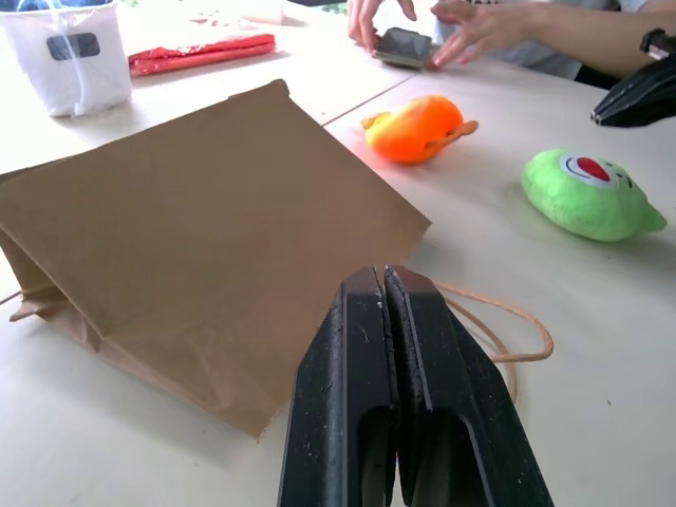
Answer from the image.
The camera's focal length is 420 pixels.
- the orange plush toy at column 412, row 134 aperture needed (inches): 2.1
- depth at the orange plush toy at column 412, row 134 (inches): 14.2
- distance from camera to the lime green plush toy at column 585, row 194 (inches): 12.0
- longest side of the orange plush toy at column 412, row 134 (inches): 3.4
